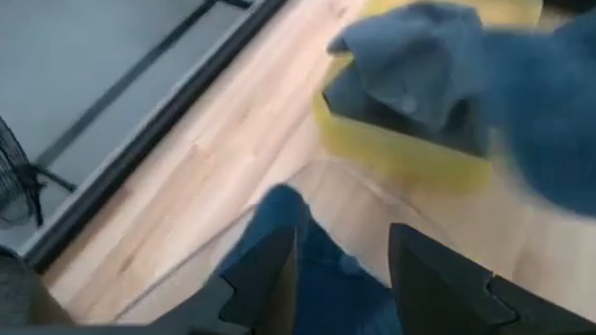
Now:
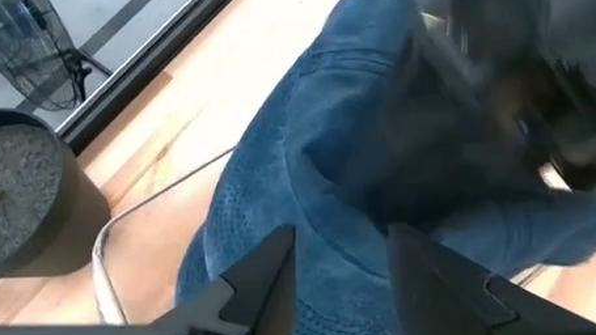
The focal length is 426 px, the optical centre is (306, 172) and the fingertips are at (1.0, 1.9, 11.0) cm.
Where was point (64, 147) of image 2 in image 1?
[31, 271]
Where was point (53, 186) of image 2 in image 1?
[21, 315]
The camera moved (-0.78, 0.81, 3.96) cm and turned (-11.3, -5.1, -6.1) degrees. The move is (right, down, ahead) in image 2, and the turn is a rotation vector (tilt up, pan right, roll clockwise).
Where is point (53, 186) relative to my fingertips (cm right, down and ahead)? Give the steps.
Match in image 1: (21, 315)
Lens distortion: small
Without the rotation = (21, 315) rotated by (11.3, 5.1, 6.1) degrees = (74, 195)
Parallax in x = 74 - 53 = 21 px
Pixels from centre = 74 - 306 = -232 px
Depth = (focal length * move right - pixels from centre * move ahead) / parallax = (426 * (-0.78) - (-232) * 3.96) / 21 = (-332.28 - (-918.72)) / 21 = 586.44 / 21 = 27.9 cm
Right of the camera ~ -16.7 cm
Down from the camera ~ 1.0 cm
From the fingertips = (right, down, depth) - fingertips = (-16.7, 1.0, 27.9) - (1.0, 1.9, 11.0) = (-17.7, -0.9, 16.9) cm
Would the fingertips close on that exact spot? no
